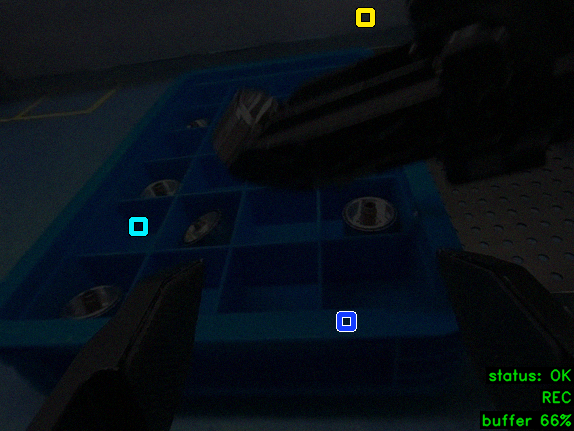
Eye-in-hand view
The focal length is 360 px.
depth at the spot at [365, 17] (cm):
62.2
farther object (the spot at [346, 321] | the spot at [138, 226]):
spot at [138, 226]
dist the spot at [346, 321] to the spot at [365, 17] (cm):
64.1
